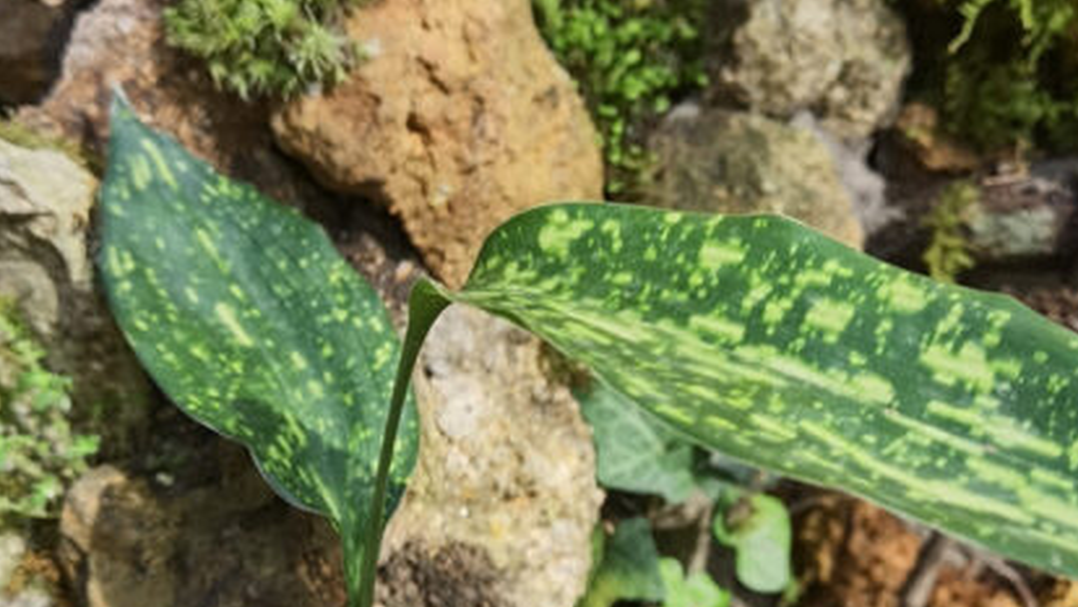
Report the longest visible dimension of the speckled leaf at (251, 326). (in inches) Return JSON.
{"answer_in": 5.1}
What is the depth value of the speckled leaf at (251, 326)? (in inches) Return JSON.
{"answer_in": 14.6}
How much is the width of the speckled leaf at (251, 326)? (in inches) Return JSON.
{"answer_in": 2.3}
